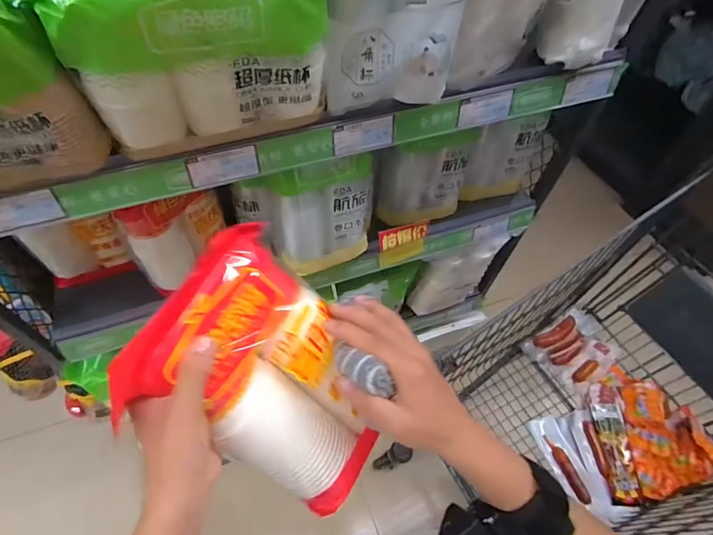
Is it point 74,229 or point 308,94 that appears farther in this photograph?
point 74,229

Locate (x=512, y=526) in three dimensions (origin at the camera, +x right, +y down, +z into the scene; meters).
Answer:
(0.116, 0.196, 0.314)

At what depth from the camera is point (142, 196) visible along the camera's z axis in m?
0.42

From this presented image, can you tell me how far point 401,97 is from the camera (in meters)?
0.45

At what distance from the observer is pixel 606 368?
994mm

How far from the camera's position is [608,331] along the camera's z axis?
3.369 ft

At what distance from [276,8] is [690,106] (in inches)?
79.68

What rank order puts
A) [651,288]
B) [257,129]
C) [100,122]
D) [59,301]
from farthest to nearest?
[651,288] → [59,301] → [257,129] → [100,122]

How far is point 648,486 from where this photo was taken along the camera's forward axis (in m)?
0.85

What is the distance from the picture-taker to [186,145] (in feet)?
1.34

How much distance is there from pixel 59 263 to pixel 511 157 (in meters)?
0.76

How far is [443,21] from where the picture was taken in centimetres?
39.1

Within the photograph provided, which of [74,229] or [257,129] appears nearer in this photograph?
[257,129]

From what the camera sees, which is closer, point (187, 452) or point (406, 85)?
point (187, 452)

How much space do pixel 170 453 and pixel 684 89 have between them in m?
2.25

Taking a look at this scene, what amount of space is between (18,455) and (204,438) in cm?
135.0

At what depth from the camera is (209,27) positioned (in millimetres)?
295

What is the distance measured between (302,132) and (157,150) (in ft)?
0.51

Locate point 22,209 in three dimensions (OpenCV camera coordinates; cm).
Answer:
(-34.4, -5.9, 38.0)

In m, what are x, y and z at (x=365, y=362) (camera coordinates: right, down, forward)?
(0.005, 0.067, 0.286)

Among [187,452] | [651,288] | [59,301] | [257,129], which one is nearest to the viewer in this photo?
[187,452]

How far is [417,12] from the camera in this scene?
374mm

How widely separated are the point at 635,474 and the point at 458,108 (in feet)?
2.71
